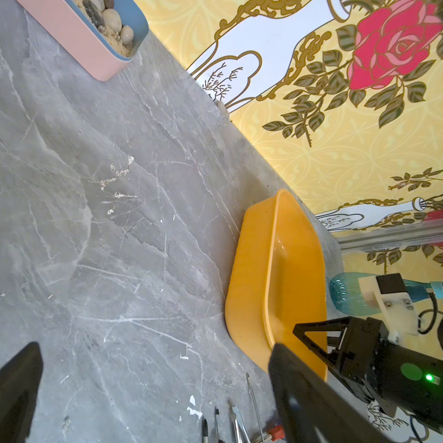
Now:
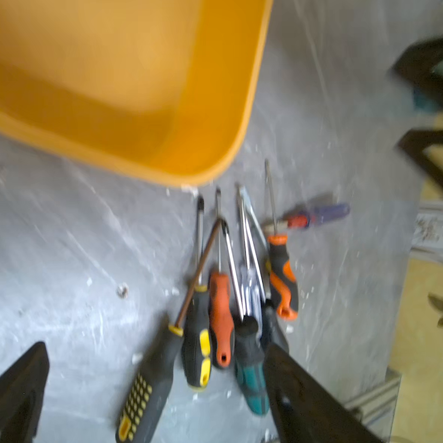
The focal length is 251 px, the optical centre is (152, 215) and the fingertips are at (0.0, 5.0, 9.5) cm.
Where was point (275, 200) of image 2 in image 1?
[259, 409]
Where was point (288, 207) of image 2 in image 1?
[268, 416]
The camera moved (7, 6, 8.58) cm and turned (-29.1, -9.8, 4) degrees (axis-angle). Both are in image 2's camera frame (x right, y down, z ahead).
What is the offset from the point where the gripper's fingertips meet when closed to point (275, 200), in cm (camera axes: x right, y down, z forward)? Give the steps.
Match in image 1: (259, 409)
Lens distortion: small, but non-square pixels can throw off triangulation
Depth ≈ 28.2 cm
Right of the camera = (x - centre x) × depth / focal length = (275 - 152) × 28.2 / 251 = 13.8 cm
Down from the camera = (y - centre y) × depth / focal length = (200 - 215) × 28.2 / 251 = -1.7 cm
Offset = (right, down, depth) - fingertips = (13.8, -1.7, 28.2) - (0.0, 5.0, 9.5) = (13.8, -6.7, 18.7) cm
Would closing now pinch that exact spot? no
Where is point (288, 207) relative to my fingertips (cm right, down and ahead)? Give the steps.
Match in image 1: (268, 416)
Lens distortion: small, but non-square pixels can throw off triangulation
Depth ≈ 29.5 cm
Right of the camera = (x - centre x) × depth / focal length = (288 - 152) × 29.5 / 251 = 16.0 cm
Down from the camera = (y - centre y) × depth / focal length = (207 - 215) × 29.5 / 251 = -0.9 cm
Offset = (right, down, depth) - fingertips = (16.0, -0.9, 29.5) - (0.0, 5.0, 9.5) = (16.0, -5.9, 20.0) cm
Would closing now pinch that exact spot? no
